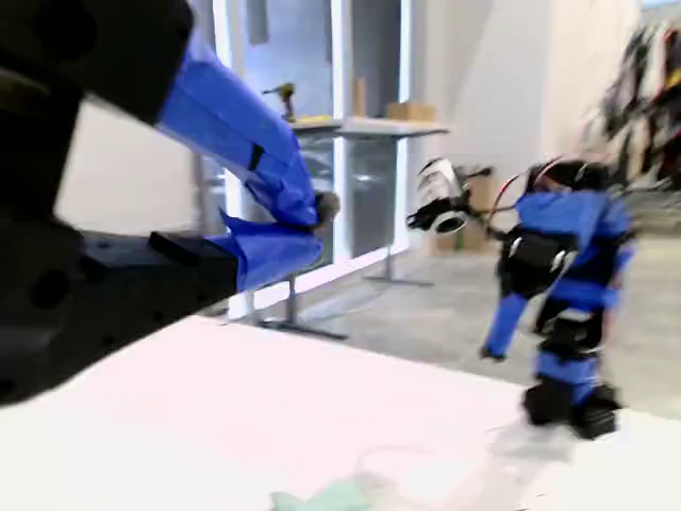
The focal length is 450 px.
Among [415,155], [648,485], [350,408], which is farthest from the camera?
[415,155]

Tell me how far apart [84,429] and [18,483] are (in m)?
0.053

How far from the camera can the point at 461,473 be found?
0.274m

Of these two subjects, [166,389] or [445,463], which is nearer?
[445,463]

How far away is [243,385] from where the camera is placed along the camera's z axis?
39.0cm

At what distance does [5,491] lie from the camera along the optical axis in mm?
319

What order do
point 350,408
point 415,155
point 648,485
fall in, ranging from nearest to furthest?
point 648,485 < point 350,408 < point 415,155

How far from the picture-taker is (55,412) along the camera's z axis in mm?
396

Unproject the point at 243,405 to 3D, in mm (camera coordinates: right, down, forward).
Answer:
(-95, 138, 365)

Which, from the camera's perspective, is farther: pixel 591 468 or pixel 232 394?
pixel 232 394

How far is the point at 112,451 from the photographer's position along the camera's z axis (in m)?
0.340

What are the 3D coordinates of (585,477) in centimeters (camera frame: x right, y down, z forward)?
(12.3, 14.2, 26.1)

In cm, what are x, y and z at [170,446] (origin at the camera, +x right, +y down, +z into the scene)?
(-13.8, 15.8, 33.5)

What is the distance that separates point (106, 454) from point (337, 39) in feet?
7.278

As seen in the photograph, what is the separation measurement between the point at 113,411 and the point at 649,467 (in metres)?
0.385

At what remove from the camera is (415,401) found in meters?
0.337

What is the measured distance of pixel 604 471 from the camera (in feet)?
0.863

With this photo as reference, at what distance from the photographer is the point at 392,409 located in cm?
33.4

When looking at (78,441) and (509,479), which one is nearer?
(509,479)

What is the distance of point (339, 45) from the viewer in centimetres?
218.5

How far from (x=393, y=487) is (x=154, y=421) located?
203 mm

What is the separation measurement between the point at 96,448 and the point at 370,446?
0.206 m

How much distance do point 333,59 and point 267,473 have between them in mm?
2242
